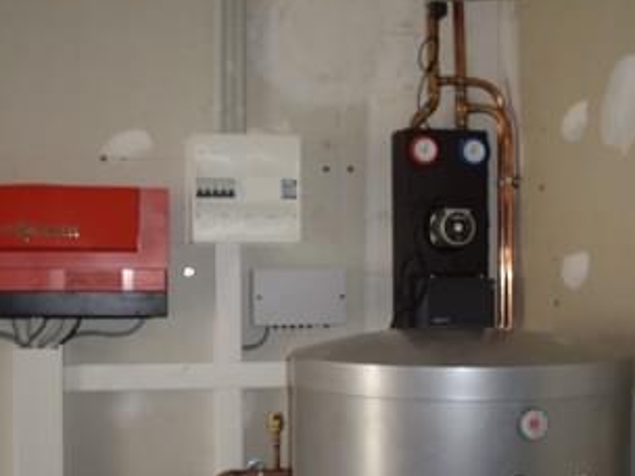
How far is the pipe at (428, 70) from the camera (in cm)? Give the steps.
Opposite edges: (437, 1), (419, 127)
Real span ~ 29.6 cm
Apparent span = sqrt((437 - 419)**2 + (127 - 1)**2) = 127 px
Focal length ~ 950 px
Distance from the camera = focal length * real span / apparent span = 950 * 29.6 / 127 = 221.4 cm
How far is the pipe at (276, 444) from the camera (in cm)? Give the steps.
Opposite edges: (278, 411), (274, 469)
Real span ~ 13.5 cm
Apparent span = sqrt((278 - 274)**2 + (469 - 411)**2) = 58 px
Distance from the camera = focal length * real span / apparent span = 950 * 13.5 / 58 = 221.1 cm
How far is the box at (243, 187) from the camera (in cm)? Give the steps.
Opposite edges: (185, 187), (302, 187)
Real span ~ 27.1 cm
Apparent span = 302 - 185 = 117 px
Distance from the camera = focal length * real span / apparent span = 950 * 27.1 / 117 = 220.0 cm
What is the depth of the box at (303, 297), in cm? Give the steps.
Opposite edges: (250, 297), (346, 297)
Real span ~ 22.9 cm
Apparent span = 346 - 250 = 96 px
Distance from the camera = focal length * real span / apparent span = 950 * 22.9 / 96 = 226.6 cm
